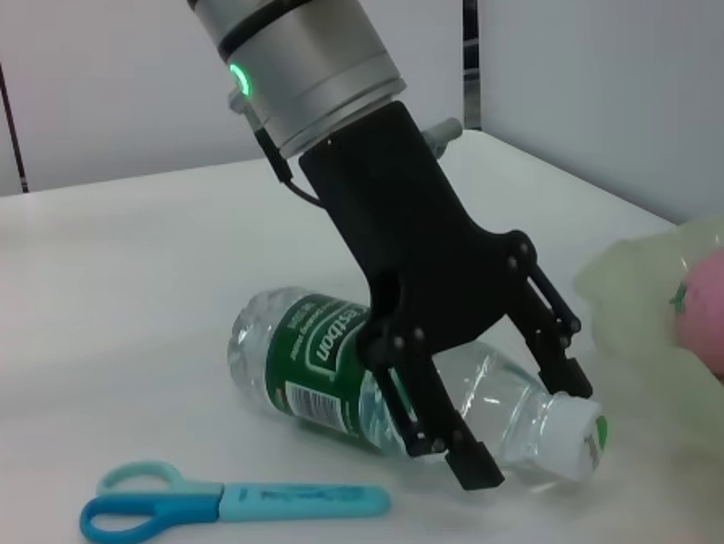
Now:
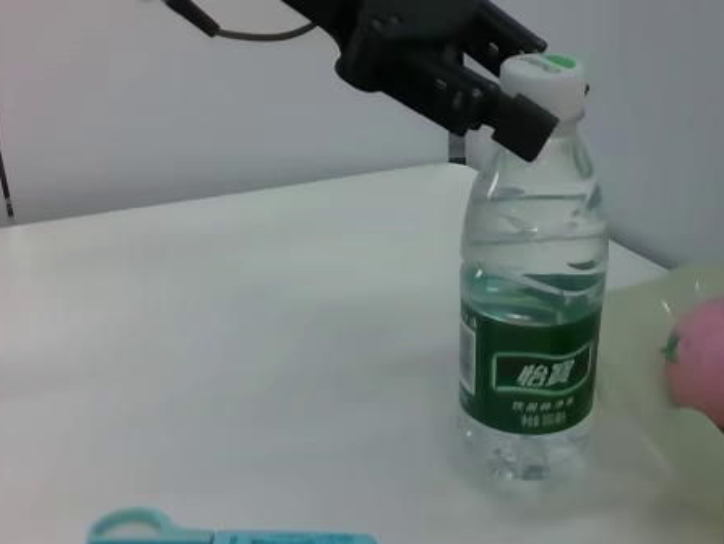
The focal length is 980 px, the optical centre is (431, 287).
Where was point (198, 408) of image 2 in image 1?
[207, 366]
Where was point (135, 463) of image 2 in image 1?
[144, 420]
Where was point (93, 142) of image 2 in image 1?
[99, 107]
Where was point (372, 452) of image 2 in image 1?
hidden
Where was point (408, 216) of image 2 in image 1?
hidden
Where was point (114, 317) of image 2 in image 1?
[122, 279]
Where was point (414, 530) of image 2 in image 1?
[425, 481]
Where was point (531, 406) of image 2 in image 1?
moved
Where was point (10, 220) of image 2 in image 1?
[21, 188]
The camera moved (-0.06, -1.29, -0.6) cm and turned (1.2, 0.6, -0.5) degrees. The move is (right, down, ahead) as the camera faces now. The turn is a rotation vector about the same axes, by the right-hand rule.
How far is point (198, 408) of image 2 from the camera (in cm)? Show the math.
Same point in image 1: (207, 366)
Lens distortion: small
Corrected for the turn = (207, 366) rotated by (-1.2, -0.6, 0.5) degrees = (195, 385)
Parallax in y = 385 - 408 = -23 px
Pixels from centre = 385 - 287 = 98 px
Depth = (focal length × move down - pixels from centre × move ahead) / parallax = (980 × (-1.29) - 98 × (-0.6)) / (-23) = (-1264.2 - (-58.8)) / (-23) = -1205.4 / (-23) = 52.4 cm
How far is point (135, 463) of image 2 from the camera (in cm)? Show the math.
Same point in image 1: (144, 420)
Lens distortion: small
Corrected for the turn = (144, 420) rotated by (-1.2, -0.6, 0.5) degrees = (131, 439)
Parallax in y = 439 - 463 = -24 px
Pixels from centre = 439 - 287 = 152 px
Depth = (focal length × move down - pixels from centre × move ahead) / parallax = (980 × (-1.29) - 152 × (-0.6)) / (-24) = (-1264.2 - (-91.2)) / (-24) = -1173 / (-24) = 48.9 cm
